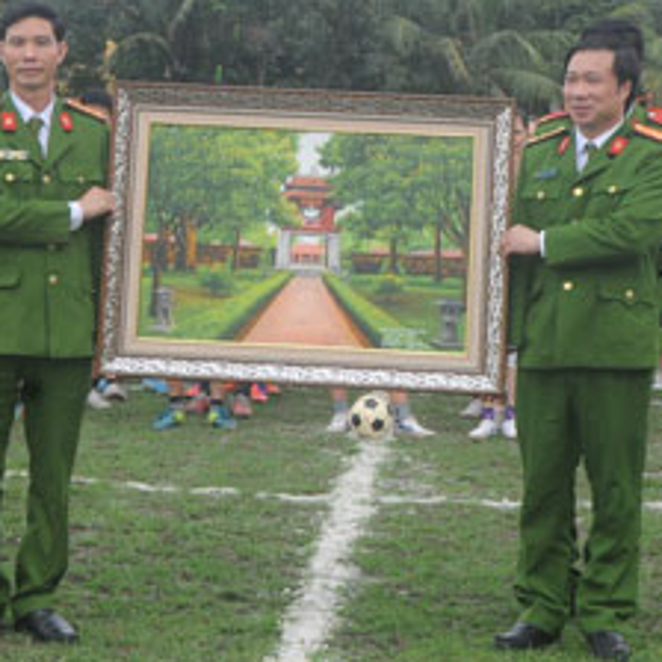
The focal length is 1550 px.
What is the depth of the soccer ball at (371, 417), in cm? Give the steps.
Edges: (371, 392), (371, 438)
True size: about 29.5 cm
Size in pixels = 438 - 392 = 46 px
Distance = focal length * true size / size in pixels = 1550 * 29.5 / 46 = 994.0 cm
